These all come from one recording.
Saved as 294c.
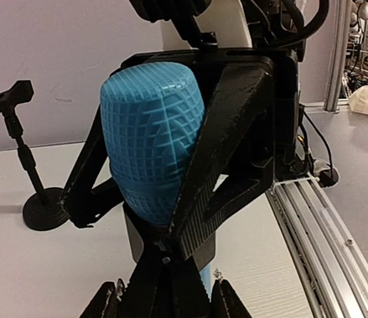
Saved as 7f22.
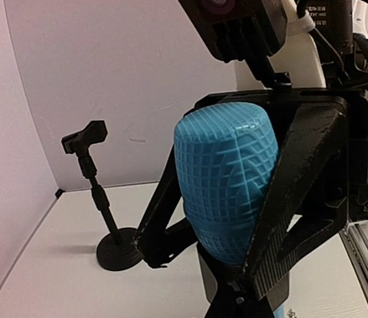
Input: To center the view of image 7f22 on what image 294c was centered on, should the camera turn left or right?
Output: Right
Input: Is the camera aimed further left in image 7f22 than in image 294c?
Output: Yes
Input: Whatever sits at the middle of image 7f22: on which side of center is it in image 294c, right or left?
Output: Left
